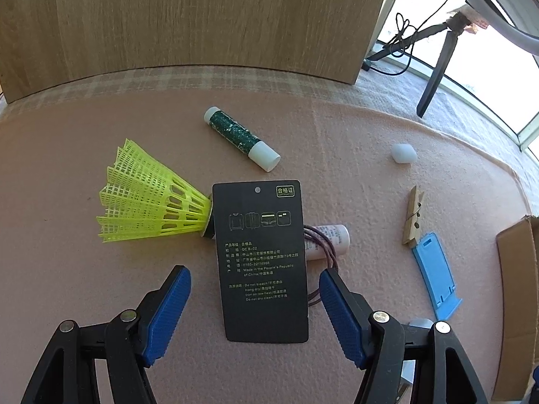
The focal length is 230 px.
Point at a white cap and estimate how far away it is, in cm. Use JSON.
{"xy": [261, 152], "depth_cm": 16.1}
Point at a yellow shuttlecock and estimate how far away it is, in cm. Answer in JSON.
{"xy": [144, 198], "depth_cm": 10.2}
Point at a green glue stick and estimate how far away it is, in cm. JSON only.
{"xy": [240, 137], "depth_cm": 16.4}
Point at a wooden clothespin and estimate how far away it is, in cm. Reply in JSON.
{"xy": [411, 239], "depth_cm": 15.1}
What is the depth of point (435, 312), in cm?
13.6
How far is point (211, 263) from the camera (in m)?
0.138
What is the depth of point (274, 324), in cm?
12.2
